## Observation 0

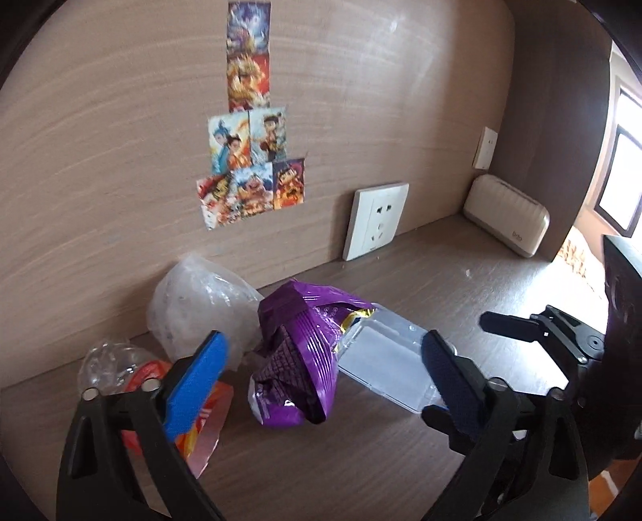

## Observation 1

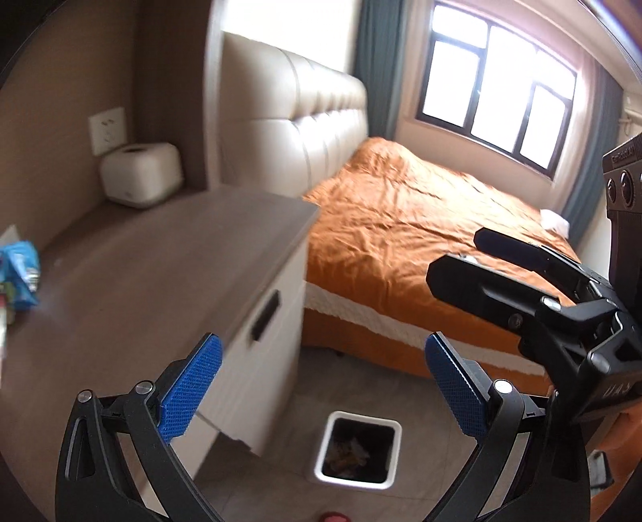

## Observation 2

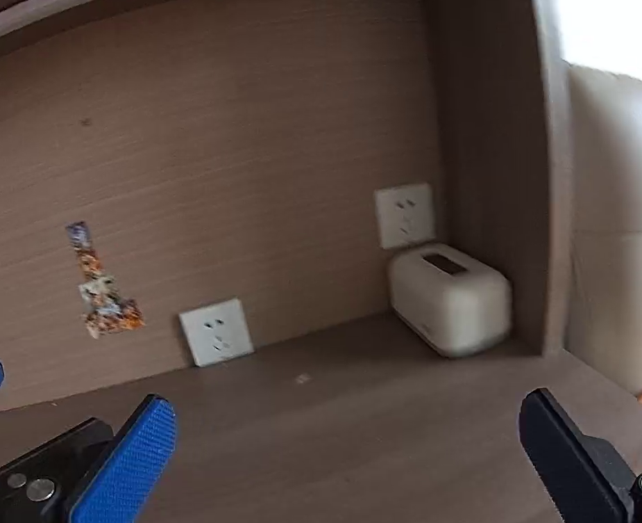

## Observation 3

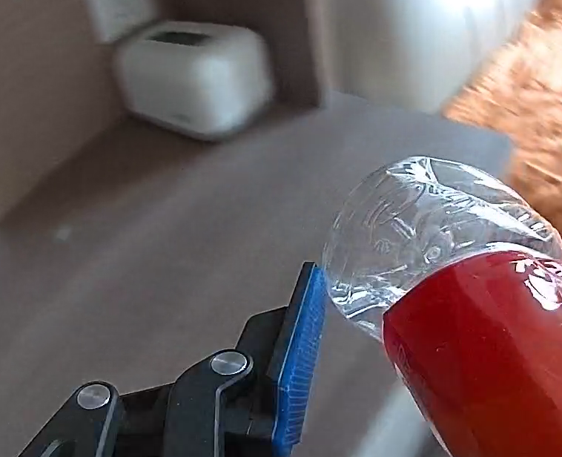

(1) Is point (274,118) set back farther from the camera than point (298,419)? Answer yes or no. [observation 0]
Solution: yes
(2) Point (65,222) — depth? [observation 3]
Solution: 0.419 m
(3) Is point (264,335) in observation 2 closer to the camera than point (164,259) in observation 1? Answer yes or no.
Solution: no
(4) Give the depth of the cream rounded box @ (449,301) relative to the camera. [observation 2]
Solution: 0.469 m
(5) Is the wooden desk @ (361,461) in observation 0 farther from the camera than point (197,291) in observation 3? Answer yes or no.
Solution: no
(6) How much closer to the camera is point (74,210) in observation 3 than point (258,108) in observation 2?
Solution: 0.076 m
